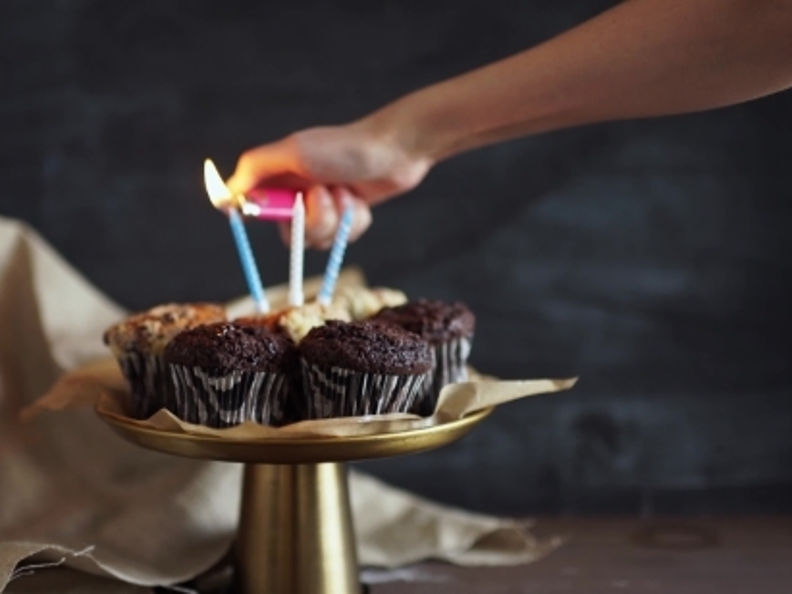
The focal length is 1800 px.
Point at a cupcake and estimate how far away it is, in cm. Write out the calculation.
Pixel: (363, 369)
Edge pixels: (303, 373), (430, 365)
Span in the image = √((430 - 303)² + (373 - 365)²) = 127 px
Real span ≈ 6.5 cm
Depth = focal length × real span / span in the image = 1800 × 6.5 / 127 = 92.1 cm
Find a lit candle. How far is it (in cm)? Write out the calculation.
Pixel: (236, 232)
Edge pixels: (207, 161), (266, 311)
Span in the image = √((266 - 207)² + (311 - 161)²) = 161 px
Real span ≈ 8.9 cm
Depth = focal length × real span / span in the image = 1800 × 8.9 / 161 = 99.5 cm
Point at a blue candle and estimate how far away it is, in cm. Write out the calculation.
Pixel: (336, 257)
Edge pixels: (322, 303), (349, 207)
Span in the image = √((349 - 322)² + (303 - 207)²) = 100 px
Real span ≈ 5.7 cm
Depth = focal length × real span / span in the image = 1800 × 5.7 / 100 = 102.6 cm
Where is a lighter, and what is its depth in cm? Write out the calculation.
Pixel: (249, 199)
Edge pixels: (205, 184), (293, 213)
Span in the image = √((293 - 205)² + (213 - 184)²) = 93 px
Real span ≈ 5.3 cm
Depth = focal length × real span / span in the image = 1800 × 5.3 / 93 = 102.6 cm
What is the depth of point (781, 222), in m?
1.135
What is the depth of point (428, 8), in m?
1.133
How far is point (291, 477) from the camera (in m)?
0.967
